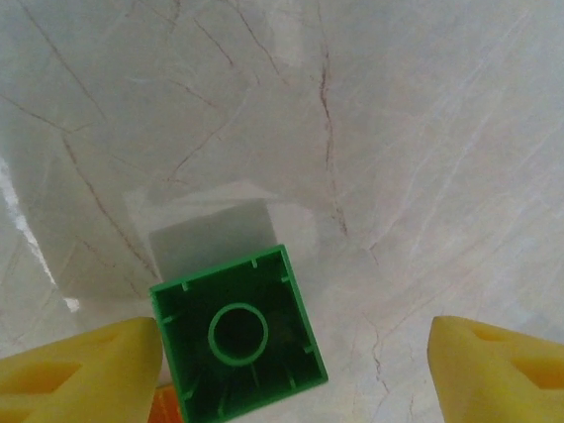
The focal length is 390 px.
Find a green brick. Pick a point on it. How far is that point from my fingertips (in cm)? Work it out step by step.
Where the fingertips would meet: pixel (294, 337), depth ≈ 9.3 cm
Green brick: pixel (240, 338), depth ≈ 9.1 cm
Forward = object depth - fingertip depth = 9.1 - 9.3 = -0.2 cm
Right of the fingertips ≈ -1.3 cm
Down from the fingertips ≈ 0.0 cm
Total distance = sqrt(forward^2 + right^2 + down^2) = sqrt((-0.2)^2 + (-1.3)^2 + 0.0^2) = 1.3 cm
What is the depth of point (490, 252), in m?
0.131
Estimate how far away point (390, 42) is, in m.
0.083
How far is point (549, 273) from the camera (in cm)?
14.9
